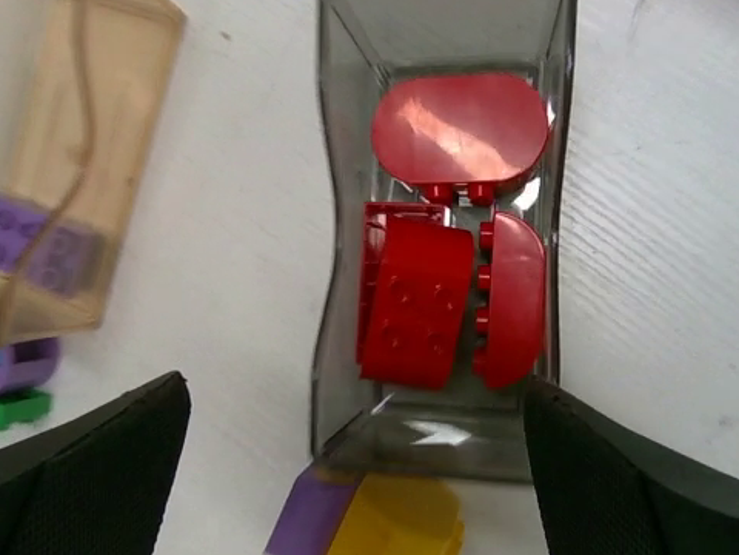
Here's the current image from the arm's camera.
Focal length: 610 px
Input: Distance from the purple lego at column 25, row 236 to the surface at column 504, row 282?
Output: Around 8.2 in, point to point.
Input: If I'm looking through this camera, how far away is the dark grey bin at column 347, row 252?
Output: 8.9 in from the camera.
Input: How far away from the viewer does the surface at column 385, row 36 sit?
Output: I'd estimate 8.7 in.
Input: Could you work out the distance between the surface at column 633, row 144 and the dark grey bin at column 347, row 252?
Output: Somewhere around 4.8 in.
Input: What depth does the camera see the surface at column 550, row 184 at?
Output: It's roughly 8.3 in from the lens.
